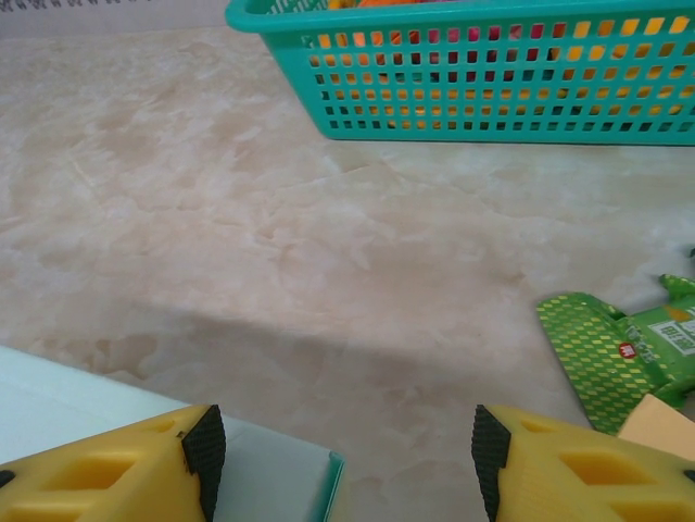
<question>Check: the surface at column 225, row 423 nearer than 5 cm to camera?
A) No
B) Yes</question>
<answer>A)</answer>
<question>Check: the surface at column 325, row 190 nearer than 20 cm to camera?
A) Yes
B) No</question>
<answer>B)</answer>
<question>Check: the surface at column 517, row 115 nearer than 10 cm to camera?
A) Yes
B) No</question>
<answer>B)</answer>
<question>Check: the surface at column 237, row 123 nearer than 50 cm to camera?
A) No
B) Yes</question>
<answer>B)</answer>
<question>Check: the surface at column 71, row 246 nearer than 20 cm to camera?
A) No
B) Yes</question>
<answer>A)</answer>
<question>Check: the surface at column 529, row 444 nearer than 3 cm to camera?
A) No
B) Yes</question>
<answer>A)</answer>
